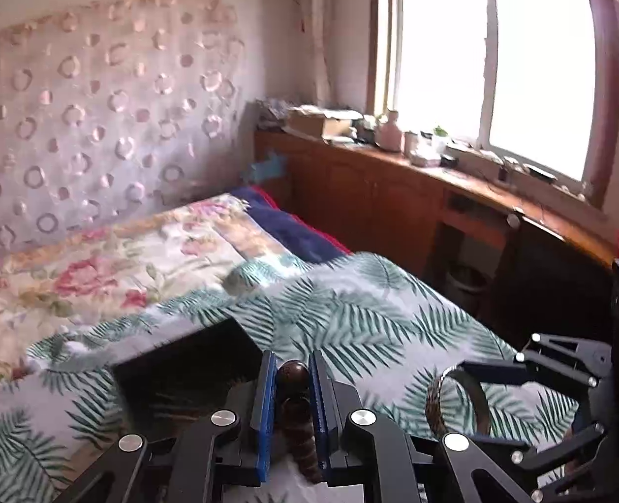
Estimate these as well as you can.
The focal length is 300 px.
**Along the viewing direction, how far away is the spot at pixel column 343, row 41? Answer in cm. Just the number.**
174.1

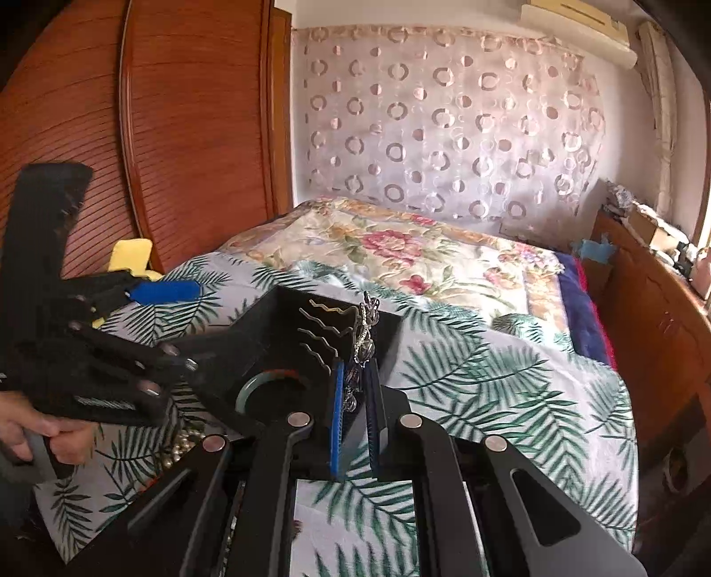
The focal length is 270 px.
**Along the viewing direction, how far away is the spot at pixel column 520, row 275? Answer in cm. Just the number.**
92.8

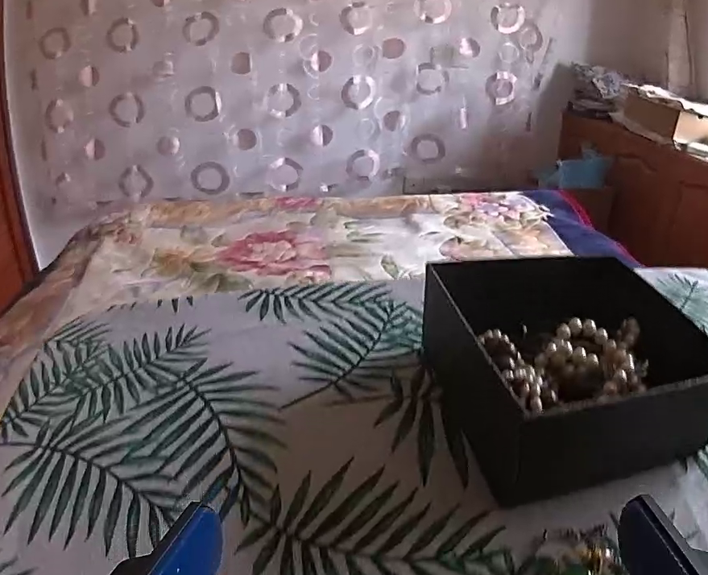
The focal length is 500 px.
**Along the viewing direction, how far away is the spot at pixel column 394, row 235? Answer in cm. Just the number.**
121.9

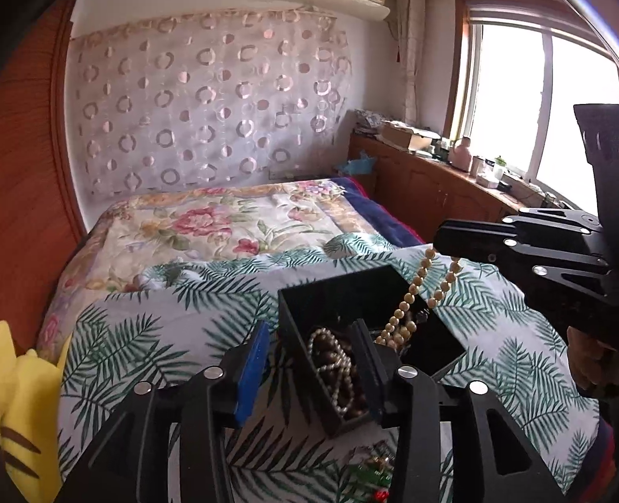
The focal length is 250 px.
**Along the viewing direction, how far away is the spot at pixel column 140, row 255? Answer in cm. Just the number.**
72.3

